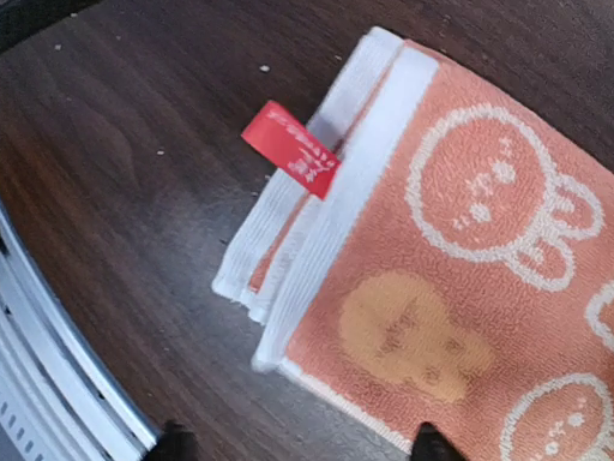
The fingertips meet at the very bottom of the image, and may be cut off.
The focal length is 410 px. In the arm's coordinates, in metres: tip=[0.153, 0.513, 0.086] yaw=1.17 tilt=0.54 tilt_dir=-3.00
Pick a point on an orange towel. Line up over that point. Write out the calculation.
Orange towel: at (474, 285)
Where the gripper would land: (344, 380)
Gap right in the picture ≈ 0.047 m
Gap up in the picture ≈ 0.036 m
Picture right, in the arm's axes = (cos(yaw), sin(yaw)) = (cos(1.17), sin(1.17)) = (0.390, 0.921)
Picture up, in the arm's axes = (-sin(yaw), cos(yaw)) = (-0.921, 0.390)
Move = gap right × picture right + gap up × picture up = 0.047 × (0.390, 0.921) + 0.036 × (-0.921, 0.390) = (-0.015, 0.057) m
New position = tip + move = (0.153, 0.513) + (-0.015, 0.057) = (0.138, 0.570) m
Length of the move = √((-0.015)² + 0.057²) = 0.059 m
Already lined up (within 0.02 m)? 0.059 ≥ 0.02, so no
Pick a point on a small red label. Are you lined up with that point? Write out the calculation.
Small red label: at (277, 135)
Where the gripper would land: (344, 380)
Gap right in the picture ≈ -0.014 m
Gap up in the picture ≈ 0.084 m
Picture right, in the arm's axes = (cos(yaw), sin(yaw)) = (cos(1.17), sin(1.17)) = (0.390, 0.921)
Picture up, in the arm's axes = (-sin(yaw), cos(yaw)) = (-0.921, 0.390)
Move = gap right × picture right + gap up × picture up = -0.014 × (0.390, 0.921) + 0.084 × (-0.921, 0.390) = (-0.083, 0.020) m
New position = tip + move = (0.153, 0.513) + (-0.083, 0.020) = (0.070, 0.533) m
Length of the move = √((-0.083)² + 0.020²) = 0.085 m
Lined up (within 0.02 m)? 0.085 ≥ 0.02, so no
